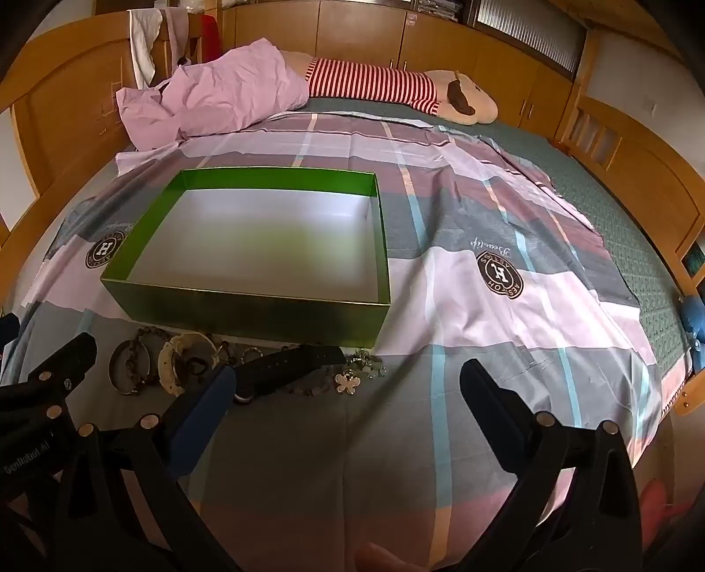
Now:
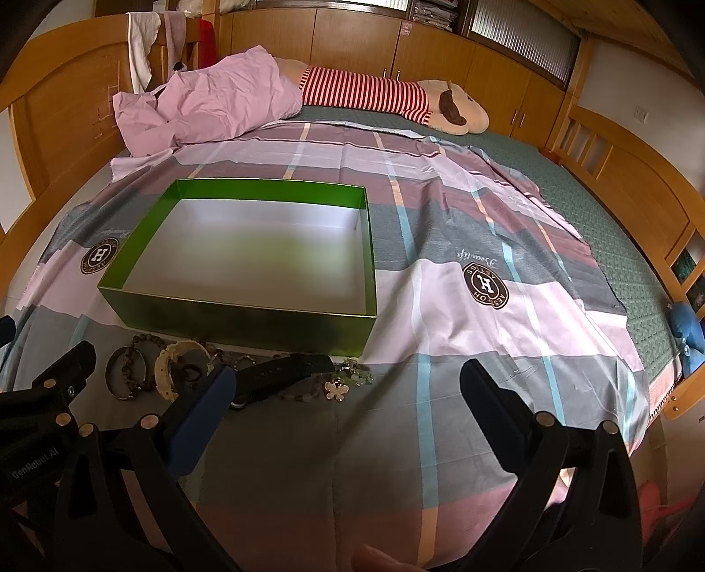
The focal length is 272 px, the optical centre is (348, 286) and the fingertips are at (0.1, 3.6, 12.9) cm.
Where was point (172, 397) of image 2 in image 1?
[176, 391]
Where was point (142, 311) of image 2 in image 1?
[147, 304]
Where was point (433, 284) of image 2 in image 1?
[446, 273]
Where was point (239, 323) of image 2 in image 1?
[246, 313]
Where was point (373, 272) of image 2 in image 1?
[386, 259]
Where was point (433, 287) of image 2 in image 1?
[446, 275]
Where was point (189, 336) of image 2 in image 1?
[194, 328]
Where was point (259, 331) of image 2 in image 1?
[267, 321]
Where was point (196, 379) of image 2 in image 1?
[201, 373]
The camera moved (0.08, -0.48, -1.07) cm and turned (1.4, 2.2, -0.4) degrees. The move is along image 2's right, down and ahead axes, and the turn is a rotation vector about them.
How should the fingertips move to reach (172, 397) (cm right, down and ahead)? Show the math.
Match in image 1: (176, 391)
Lens distortion: too large to triangulate
Estimated depth ≈ 18.0 cm
Right of the camera ≈ -14.9 cm
Down from the camera ≈ 9.3 cm
Offset = (right, down, depth) - fingertips = (-14.9, 9.3, 18.0) - (0.1, 3.6, 12.9) = (-15.0, 5.7, 5.1) cm
Between the fingers? no
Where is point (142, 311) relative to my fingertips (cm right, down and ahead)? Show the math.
Match in image 1: (147, 304)
Lens distortion: too large to triangulate
Estimated depth ≈ 20.5 cm
Right of the camera ≈ -19.7 cm
Down from the camera ≈ 2.4 cm
Offset = (right, down, depth) - fingertips = (-19.7, 2.4, 20.5) - (0.1, 3.6, 12.9) = (-19.8, -1.2, 7.6) cm
Between the fingers? no
